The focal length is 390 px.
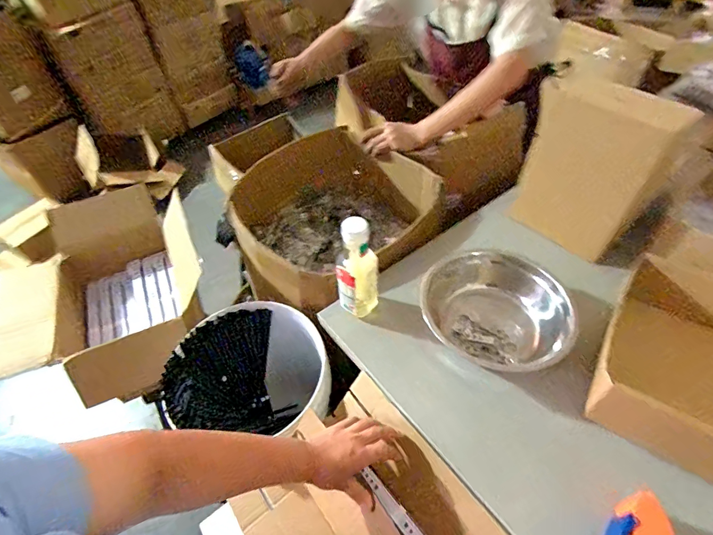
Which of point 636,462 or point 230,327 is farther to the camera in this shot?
point 230,327

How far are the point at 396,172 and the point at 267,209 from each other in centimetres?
37.0

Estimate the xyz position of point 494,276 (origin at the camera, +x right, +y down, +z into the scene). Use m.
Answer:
(0.261, 0.018, 0.739)

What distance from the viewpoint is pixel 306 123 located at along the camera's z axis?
1.409 m

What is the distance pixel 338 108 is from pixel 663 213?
0.938 metres

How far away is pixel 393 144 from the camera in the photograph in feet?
3.328

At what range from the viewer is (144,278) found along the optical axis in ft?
3.379

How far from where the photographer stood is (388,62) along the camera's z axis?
1181 mm

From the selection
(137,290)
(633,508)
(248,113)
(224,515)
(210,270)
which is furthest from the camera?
(210,270)

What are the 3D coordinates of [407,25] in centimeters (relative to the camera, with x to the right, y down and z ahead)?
(14.0, -67.1, 108.6)

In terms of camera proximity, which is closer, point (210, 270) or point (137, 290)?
point (137, 290)

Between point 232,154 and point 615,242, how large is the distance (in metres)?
1.092

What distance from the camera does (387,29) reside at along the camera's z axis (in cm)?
109.4

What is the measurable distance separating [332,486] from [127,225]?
81.8cm

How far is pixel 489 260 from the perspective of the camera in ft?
2.420

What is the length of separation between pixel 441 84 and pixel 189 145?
0.776 meters

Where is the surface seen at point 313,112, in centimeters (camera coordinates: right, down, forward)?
(-15.2, -55.3, 140.2)

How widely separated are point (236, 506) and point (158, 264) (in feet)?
2.265

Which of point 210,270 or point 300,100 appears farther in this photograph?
point 210,270

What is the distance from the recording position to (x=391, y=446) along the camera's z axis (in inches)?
21.94

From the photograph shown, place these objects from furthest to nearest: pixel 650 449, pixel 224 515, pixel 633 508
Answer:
pixel 224 515 → pixel 650 449 → pixel 633 508

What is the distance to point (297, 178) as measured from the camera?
3.266ft

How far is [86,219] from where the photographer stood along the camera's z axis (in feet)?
3.074
